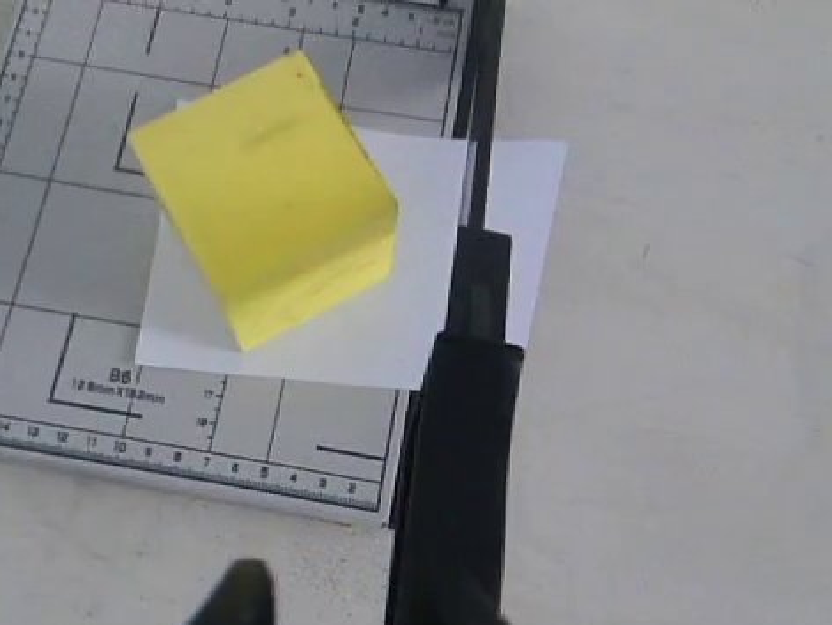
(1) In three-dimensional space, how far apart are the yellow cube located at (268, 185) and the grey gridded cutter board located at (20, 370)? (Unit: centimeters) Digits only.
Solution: 11.5
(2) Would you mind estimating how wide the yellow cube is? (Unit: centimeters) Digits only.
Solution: 5.9
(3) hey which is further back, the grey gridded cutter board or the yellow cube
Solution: grey gridded cutter board
